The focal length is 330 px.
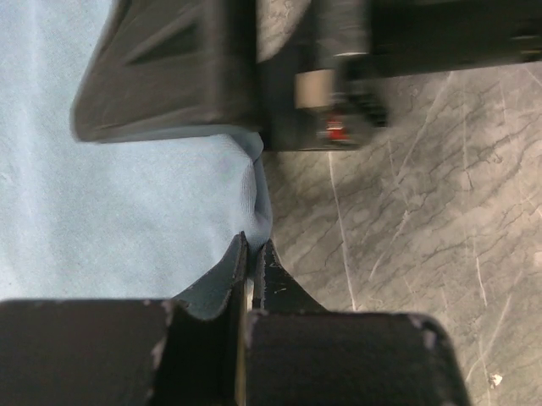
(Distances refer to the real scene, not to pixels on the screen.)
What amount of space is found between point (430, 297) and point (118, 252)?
0.191 m

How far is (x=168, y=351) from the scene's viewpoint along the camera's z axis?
3.6 centimetres

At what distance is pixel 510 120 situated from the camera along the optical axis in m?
0.181

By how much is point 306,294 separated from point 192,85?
0.062 meters

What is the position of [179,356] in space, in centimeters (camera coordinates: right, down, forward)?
(-1.1, 1.9, 4.0)

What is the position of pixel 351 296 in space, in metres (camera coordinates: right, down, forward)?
(0.050, 0.056, 0.202)

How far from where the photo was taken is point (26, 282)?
208 mm

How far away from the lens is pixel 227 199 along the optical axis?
18.8cm

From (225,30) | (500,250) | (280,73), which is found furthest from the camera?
(500,250)

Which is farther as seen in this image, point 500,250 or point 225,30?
point 500,250

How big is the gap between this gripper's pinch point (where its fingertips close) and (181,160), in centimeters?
7.5

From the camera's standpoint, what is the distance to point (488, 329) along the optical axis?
199 mm

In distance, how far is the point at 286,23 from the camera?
0.181m

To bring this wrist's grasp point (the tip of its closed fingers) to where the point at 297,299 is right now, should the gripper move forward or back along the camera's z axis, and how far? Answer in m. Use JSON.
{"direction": "back", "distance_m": 0.068}

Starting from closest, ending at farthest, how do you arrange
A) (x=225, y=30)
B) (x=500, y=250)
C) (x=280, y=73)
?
(x=225, y=30) → (x=280, y=73) → (x=500, y=250)

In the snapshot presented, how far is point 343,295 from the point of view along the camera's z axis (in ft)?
0.662

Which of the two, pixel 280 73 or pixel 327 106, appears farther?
pixel 280 73

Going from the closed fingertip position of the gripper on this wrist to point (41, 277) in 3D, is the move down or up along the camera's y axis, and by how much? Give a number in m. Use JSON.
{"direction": "down", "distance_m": 0.028}

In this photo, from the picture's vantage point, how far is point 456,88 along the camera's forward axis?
18.0 centimetres

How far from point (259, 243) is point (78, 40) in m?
0.156

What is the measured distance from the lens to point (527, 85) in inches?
7.00

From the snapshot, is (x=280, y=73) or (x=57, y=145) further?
(x=57, y=145)

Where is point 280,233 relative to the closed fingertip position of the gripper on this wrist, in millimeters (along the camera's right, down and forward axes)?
(12, -1, 50)

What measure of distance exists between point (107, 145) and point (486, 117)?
0.708 feet

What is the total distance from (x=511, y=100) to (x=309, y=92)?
6.05 inches

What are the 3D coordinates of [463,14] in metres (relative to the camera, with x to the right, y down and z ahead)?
(0.052, -0.051, 0.087)
